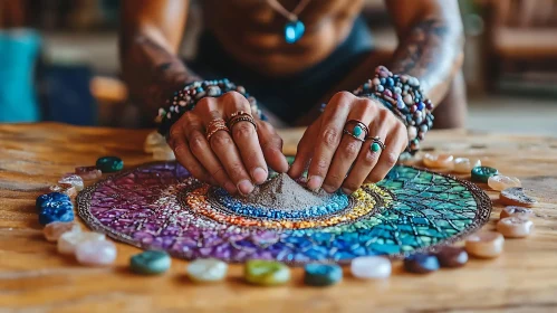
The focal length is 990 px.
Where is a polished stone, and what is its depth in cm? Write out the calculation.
Pixel: (76, 239)
Edges: (58, 245), (104, 234)
Size in the image = √((104 - 58)² + (245 - 234)²) = 47 px
True size ≈ 4.2 cm
Depth = focal length × true size / size in the image = 990 × 4.2 / 47 = 88.5 cm
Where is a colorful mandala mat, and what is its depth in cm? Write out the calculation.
Pixel: (281, 233)
Edges: (80, 216), (486, 219)
Size in the image = √((486 - 80)² + (219 - 216)²) = 406 px
True size ≈ 39.1 cm
Depth = focal length × true size / size in the image = 990 × 39.1 / 406 = 95.3 cm
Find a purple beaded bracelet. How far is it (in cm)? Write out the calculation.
Pixel: (402, 102)
Edges: (375, 69), (426, 132)
Size in the image = √((426 - 375)² + (132 - 69)²) = 81 px
True size ≈ 9.1 cm
Depth = focal length × true size / size in the image = 990 × 9.1 / 81 = 111.2 cm
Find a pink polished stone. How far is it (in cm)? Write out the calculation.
Pixel: (96, 253)
Edges: (76, 253), (115, 253)
Size in the image = 115 - 76 = 39 px
True size ≈ 3.4 cm
Depth = focal length × true size / size in the image = 990 × 3.4 / 39 = 86.3 cm
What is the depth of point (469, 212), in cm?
98.0
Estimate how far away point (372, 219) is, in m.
0.959
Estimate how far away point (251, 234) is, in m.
0.913
